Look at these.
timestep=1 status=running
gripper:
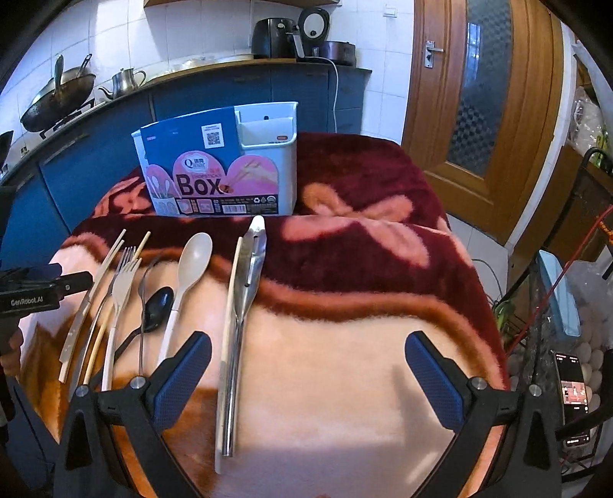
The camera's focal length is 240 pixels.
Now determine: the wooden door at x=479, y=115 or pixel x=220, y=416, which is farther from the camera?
The wooden door at x=479, y=115

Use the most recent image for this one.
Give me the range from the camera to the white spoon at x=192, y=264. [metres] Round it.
0.18 m

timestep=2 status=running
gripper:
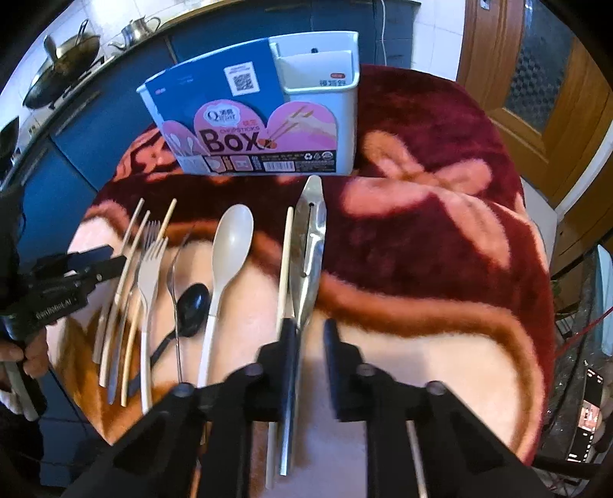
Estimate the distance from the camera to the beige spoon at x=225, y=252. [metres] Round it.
0.15 m

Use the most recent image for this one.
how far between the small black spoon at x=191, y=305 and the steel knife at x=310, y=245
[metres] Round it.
0.09 m

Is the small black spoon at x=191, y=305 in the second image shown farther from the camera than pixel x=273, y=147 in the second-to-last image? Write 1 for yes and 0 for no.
0

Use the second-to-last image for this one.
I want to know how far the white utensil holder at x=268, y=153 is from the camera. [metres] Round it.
0.20 m

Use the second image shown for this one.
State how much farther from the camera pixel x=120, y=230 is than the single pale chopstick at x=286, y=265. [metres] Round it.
0.05 m

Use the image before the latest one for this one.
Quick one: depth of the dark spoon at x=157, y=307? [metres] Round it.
0.15 m

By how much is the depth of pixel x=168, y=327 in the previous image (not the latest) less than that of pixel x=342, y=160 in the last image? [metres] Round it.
0.03 m

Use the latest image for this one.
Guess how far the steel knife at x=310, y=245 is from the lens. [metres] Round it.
0.15 m

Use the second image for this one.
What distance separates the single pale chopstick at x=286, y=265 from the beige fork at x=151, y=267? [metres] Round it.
0.11 m

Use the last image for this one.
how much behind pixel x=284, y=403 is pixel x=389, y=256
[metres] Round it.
0.08 m

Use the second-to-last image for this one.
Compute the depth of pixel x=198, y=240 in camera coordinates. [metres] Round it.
0.20 m

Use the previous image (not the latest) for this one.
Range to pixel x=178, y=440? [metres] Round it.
0.10 m

